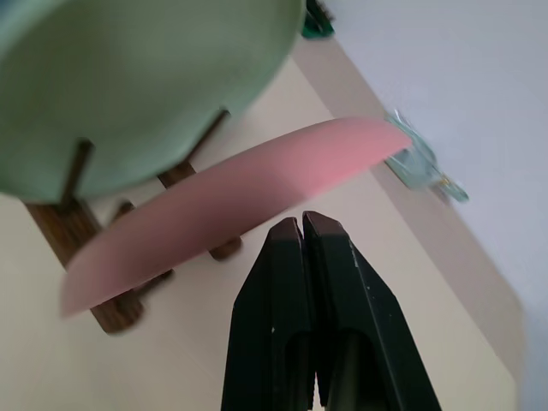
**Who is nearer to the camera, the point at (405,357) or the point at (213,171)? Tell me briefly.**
That's the point at (405,357).

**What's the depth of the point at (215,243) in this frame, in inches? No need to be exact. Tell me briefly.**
About 4 inches from the camera.

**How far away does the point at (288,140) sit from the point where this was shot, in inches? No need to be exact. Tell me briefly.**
Looks like 4 inches.

